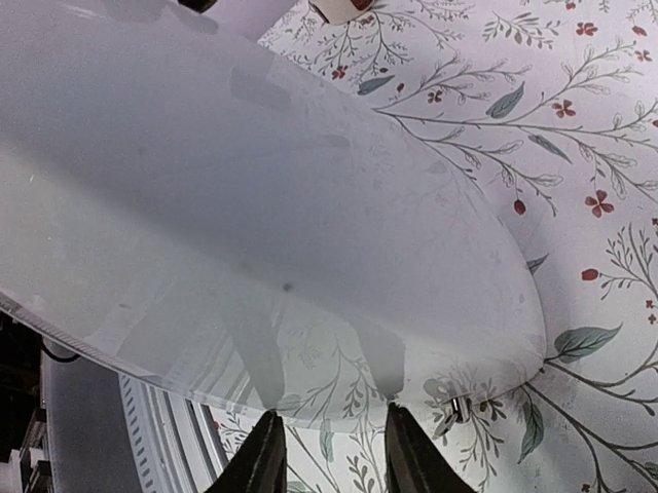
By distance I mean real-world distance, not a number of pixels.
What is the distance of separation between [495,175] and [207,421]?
0.823ft

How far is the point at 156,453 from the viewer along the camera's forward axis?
24.2 centimetres

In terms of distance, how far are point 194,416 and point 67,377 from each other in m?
0.395

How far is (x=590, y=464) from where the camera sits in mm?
97

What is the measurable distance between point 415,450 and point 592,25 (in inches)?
10.55

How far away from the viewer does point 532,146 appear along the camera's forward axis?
0.165 metres

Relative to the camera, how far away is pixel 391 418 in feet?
0.295

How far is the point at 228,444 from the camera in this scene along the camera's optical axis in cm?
20.6

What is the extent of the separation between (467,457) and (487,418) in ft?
0.067

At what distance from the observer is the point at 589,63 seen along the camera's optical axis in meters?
0.155

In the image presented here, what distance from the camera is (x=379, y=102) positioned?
0.244 m

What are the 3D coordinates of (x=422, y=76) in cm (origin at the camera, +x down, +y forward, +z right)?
(-12.2, 22.9, 6.7)

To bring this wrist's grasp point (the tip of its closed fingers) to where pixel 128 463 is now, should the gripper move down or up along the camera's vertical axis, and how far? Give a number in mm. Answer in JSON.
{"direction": "down", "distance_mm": 168}

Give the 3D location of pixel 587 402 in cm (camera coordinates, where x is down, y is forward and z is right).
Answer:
(6.6, 10.9, 10.8)

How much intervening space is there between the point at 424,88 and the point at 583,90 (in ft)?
0.360

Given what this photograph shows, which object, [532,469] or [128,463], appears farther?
[128,463]

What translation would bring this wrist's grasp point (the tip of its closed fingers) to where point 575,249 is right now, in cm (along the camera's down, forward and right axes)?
(-5.0, 4.2, 11.2)

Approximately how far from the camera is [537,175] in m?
0.158

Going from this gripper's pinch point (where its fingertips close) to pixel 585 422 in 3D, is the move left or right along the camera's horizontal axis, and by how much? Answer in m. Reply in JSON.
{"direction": "right", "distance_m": 0.105}

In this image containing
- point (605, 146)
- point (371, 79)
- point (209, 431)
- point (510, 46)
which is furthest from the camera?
point (371, 79)

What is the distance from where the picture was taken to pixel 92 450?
316mm

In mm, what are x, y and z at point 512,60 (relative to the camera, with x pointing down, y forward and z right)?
(-122, 189, 121)

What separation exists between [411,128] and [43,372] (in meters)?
0.833

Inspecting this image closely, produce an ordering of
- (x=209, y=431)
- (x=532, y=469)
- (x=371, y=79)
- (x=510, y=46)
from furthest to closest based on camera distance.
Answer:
(x=371, y=79) → (x=209, y=431) → (x=510, y=46) → (x=532, y=469)

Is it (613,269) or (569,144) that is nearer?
(613,269)

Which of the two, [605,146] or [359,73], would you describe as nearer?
[605,146]

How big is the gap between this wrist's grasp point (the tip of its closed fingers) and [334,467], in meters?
0.095
